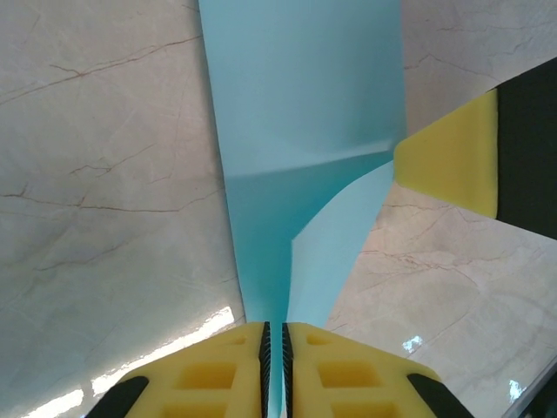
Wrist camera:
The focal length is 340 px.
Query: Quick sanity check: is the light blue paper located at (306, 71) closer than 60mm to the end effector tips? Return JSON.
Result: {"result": false}
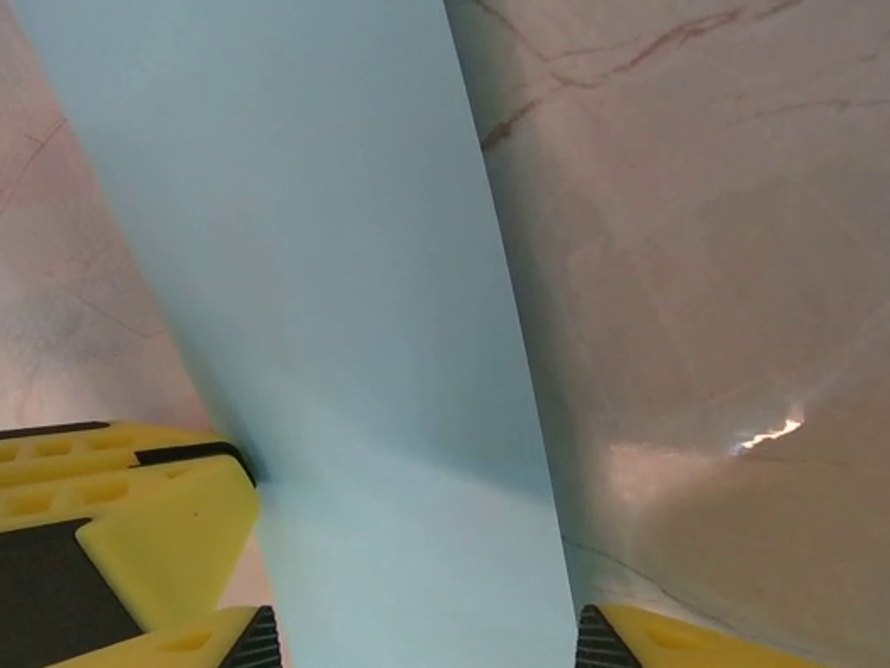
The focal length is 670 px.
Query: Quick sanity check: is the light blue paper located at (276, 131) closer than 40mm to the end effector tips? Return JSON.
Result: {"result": false}
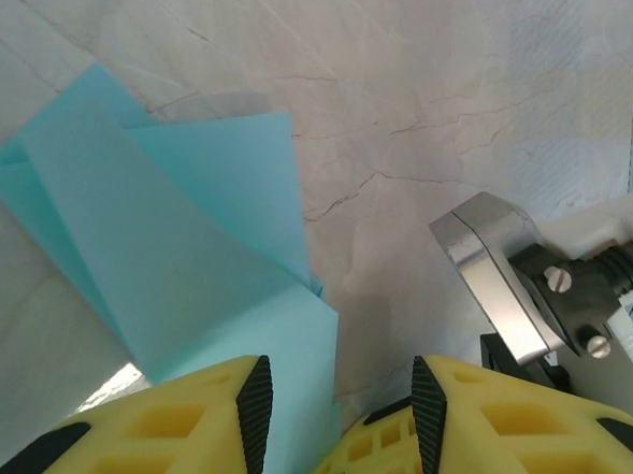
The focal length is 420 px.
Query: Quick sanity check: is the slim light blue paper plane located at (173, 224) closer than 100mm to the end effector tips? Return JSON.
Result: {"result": true}
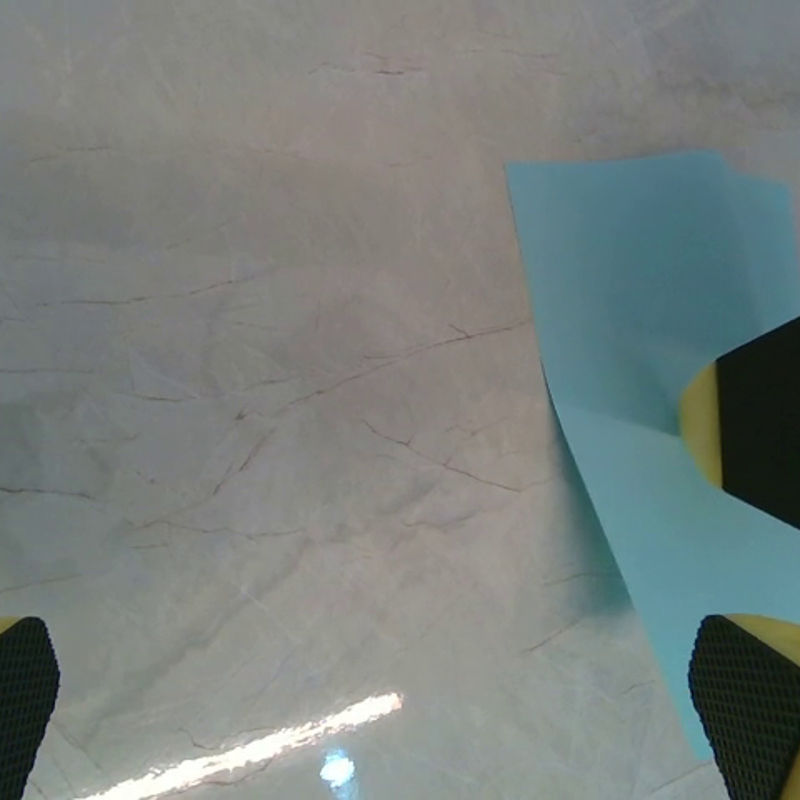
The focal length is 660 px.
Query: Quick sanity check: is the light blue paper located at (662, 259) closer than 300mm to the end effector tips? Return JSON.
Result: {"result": true}
